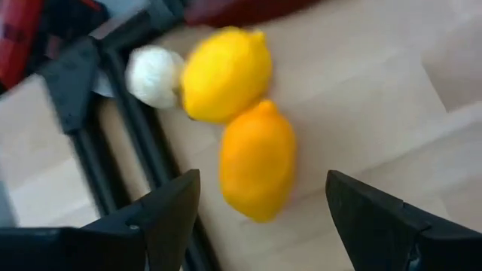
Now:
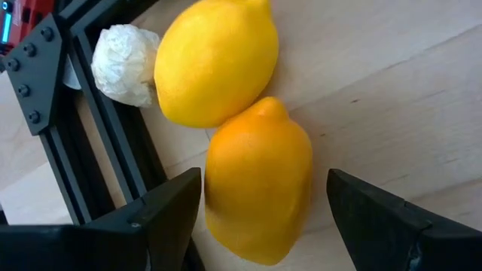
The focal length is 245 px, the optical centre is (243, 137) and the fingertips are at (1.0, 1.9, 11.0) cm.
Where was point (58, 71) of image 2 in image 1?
[89, 81]
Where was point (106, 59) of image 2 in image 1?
[145, 72]
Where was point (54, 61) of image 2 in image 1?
[87, 73]
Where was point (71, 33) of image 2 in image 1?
[104, 51]
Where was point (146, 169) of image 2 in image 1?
[165, 159]
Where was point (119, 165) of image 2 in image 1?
[143, 157]
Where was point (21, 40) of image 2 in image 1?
[56, 56]
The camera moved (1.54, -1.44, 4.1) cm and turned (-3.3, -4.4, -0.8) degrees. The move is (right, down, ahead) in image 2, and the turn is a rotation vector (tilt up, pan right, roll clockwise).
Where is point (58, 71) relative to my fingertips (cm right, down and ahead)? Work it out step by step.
Match in image 1: (89, 81)
Lens distortion: small
With the camera's turn undone = (89, 81) rotated by (3.3, 4.4, 0.8) degrees = (113, 67)
Parallax in x = 113 - 58 = 55 px
Pixels from centre = 113 - 243 = -130 px
Depth = (focal length × move right - pixels from centre × move ahead) / parallax = (245 × 1.54 - (-130) × 4.1) / 55 = (377.3 - (-533)) / 55 = 910.3 / 55 = 16.6 cm
Right of the camera ≈ -12.7 cm
Down from the camera ≈ -4.6 cm
Offset = (right, down, depth) - fingertips = (-12.7, -4.6, 16.6) - (1.0, 1.9, 11.0) = (-13.7, -6.5, 5.6) cm
If I closed now, would that point be between the fingertips? no
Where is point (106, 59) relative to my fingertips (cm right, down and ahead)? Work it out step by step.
Match in image 1: (145, 72)
Lens distortion: small
With the camera's turn undone = (145, 72) rotated by (3.3, 4.4, 0.8) degrees = (166, 57)
Parallax in x = 166 - 106 = 60 px
Pixels from centre = 166 - 243 = -77 px
Depth = (focal length × move right - pixels from centre × move ahead) / parallax = (245 × 1.54 - (-77) × 4.1) / 60 = (377.3 - (-315.7)) / 60 = 693 / 60 = 11.6 cm
Right of the camera = (x - centre x) × depth / focal length = (106 - 243) × 11.6 / 245 = -6.5 cm
Down from the camera = (y - centre y) × depth / focal length = (59 - 137) × 11.6 / 245 = -3.7 cm
Offset = (right, down, depth) - fingertips = (-6.5, -3.7, 11.6) - (1.0, 1.9, 11.0) = (-7.5, -5.6, 0.6) cm
If I closed now, would that point be between the fingertips? no
